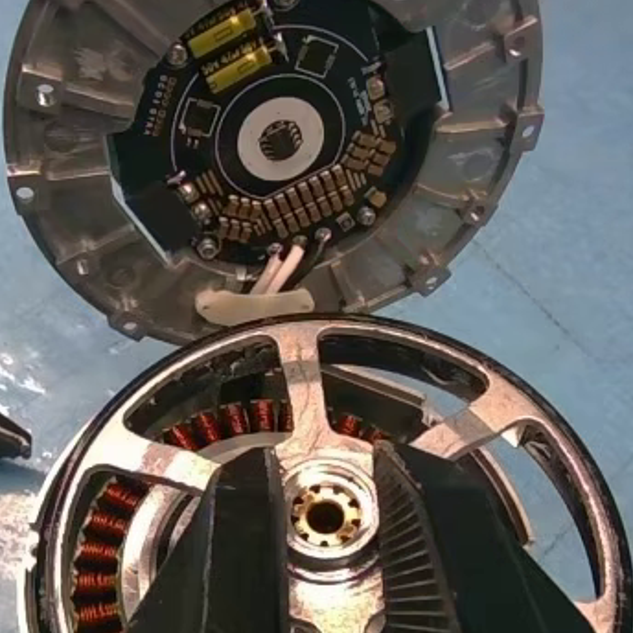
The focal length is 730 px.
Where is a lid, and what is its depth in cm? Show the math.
Position in the image: (269, 129)
Endpoints: (6, 144), (534, 144)
Size in pixels = 534 - 6 = 528 px
Physical size: about 9.1 cm
Depth = focal length * physical size / size in pixels = 730 * 9.1 / 528 = 12.6 cm
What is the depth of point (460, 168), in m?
0.133
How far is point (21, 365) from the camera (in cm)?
20.0
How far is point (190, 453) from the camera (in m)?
0.111
